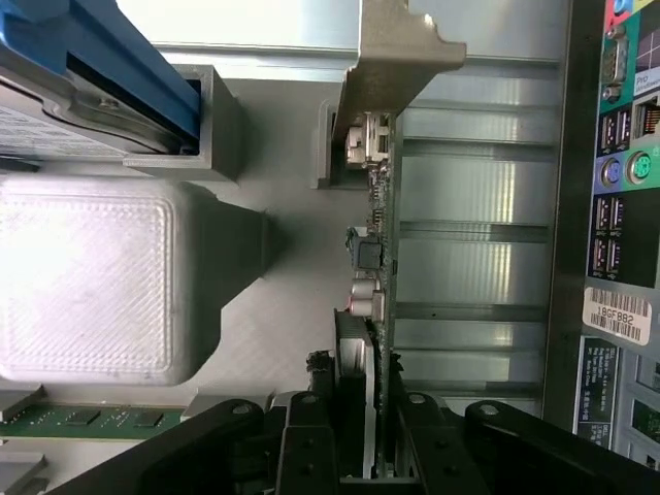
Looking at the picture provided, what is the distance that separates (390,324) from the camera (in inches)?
4.89

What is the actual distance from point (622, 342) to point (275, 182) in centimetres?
16.1

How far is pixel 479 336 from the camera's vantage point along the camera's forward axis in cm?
20.2

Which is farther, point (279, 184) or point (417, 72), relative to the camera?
point (279, 184)

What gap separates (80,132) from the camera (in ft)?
0.383

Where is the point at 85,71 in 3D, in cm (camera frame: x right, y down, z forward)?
(-5.0, -3.7, 8.3)

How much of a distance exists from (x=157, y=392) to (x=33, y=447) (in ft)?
0.221

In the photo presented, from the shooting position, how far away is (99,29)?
0.082 metres

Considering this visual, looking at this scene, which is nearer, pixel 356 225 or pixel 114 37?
pixel 114 37

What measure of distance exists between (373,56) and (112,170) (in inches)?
6.20

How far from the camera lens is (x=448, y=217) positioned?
0.649 feet

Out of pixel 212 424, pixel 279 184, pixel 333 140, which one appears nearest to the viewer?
pixel 212 424

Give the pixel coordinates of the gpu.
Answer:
[375, 216]

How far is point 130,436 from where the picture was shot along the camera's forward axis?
0.557ft

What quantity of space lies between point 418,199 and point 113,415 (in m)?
0.176

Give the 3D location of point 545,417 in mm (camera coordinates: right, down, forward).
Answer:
(102, 78, 189)

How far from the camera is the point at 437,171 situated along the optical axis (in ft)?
0.643

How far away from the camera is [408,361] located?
0.203 meters
